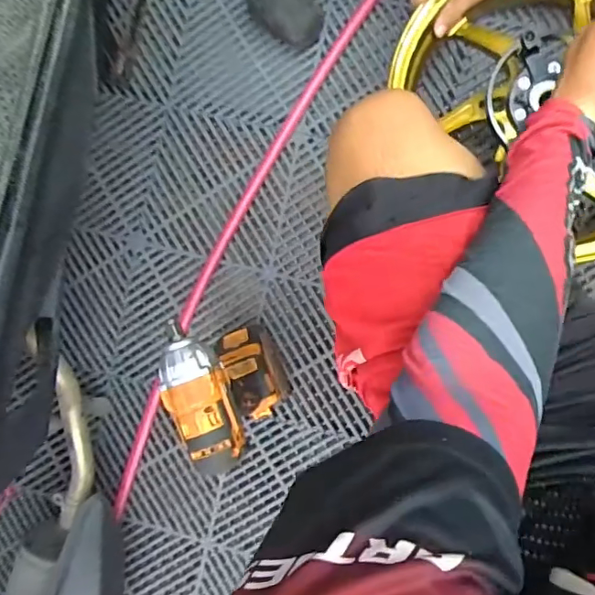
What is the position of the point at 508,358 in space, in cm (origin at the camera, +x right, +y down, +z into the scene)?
(13.2, 3.8, 30.7)

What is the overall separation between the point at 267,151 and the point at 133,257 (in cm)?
24.6

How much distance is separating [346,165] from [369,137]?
1.22 inches

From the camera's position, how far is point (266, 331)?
717mm

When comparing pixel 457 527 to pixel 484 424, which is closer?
pixel 457 527

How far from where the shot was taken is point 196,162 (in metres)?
0.731

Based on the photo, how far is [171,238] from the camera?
0.747m

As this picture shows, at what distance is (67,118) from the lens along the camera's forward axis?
432 mm

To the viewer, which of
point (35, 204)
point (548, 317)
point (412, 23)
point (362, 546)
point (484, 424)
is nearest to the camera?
point (362, 546)

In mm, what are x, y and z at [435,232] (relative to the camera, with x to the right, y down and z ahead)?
(110, -52, 398)

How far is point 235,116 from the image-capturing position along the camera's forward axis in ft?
2.377

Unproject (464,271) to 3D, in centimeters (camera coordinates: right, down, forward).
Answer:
(11.8, -1.8, 35.0)

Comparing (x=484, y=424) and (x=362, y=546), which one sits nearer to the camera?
(x=362, y=546)

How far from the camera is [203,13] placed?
73.8cm

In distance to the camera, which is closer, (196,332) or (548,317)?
(548,317)

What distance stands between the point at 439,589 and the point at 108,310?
68.1 centimetres

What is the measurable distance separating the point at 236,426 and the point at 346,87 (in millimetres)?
464

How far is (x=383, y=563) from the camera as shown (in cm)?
19.3

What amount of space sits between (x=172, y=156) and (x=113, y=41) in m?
0.172

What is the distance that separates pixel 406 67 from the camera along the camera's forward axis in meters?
0.571

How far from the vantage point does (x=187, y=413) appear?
19.95 inches

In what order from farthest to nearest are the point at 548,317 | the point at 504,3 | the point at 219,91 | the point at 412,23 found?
the point at 219,91 > the point at 504,3 > the point at 412,23 > the point at 548,317

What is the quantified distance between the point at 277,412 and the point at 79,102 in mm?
452
